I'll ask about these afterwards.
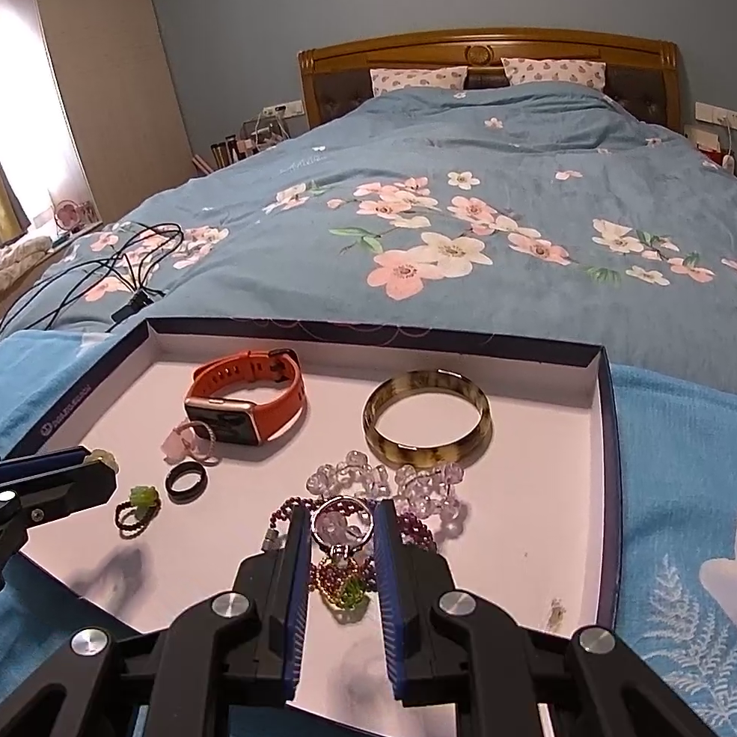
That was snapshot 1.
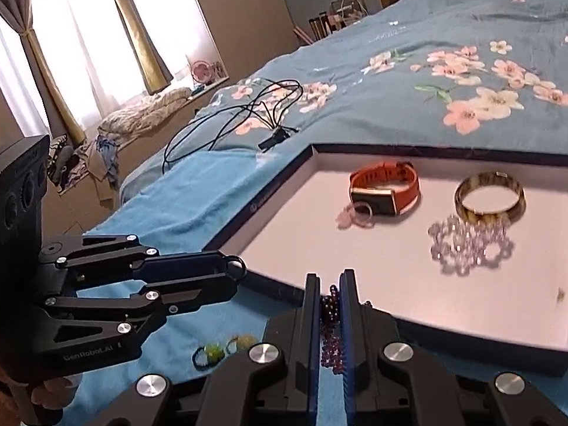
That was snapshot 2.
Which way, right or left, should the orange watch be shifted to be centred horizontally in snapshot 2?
left
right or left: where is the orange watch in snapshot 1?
left
